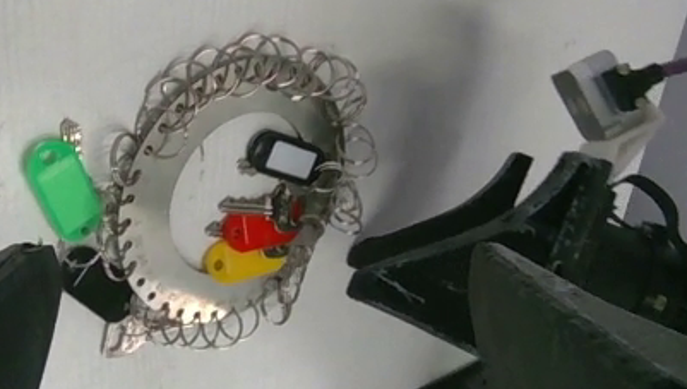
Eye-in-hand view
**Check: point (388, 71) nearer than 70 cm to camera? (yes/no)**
Yes.

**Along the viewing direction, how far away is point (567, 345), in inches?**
That's 4.1 in.

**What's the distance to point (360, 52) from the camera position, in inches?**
I'd estimate 15.4 in.

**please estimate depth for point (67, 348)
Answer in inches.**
The camera is 13.1 in from point (67, 348).

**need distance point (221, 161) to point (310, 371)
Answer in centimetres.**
Straight line: 17.5 cm.

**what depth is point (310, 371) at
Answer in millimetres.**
Depth: 471 mm.

